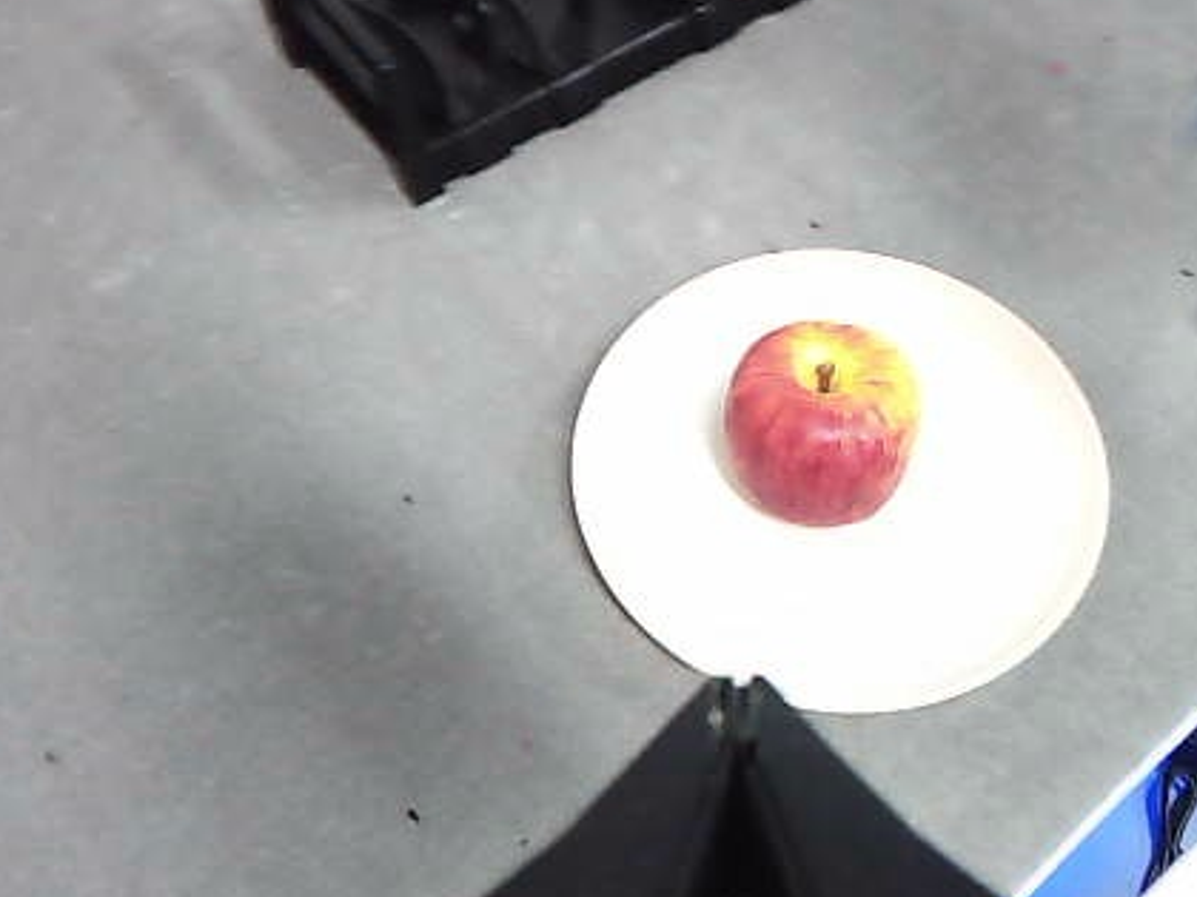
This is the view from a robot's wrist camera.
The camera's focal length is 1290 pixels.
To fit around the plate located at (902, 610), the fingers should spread 21 centimetres.
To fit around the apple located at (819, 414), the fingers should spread 7 centimetres.
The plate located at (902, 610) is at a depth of 47 centimetres.
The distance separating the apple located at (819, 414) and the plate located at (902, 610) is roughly 8 centimetres.
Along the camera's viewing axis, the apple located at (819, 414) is 46 centimetres out.
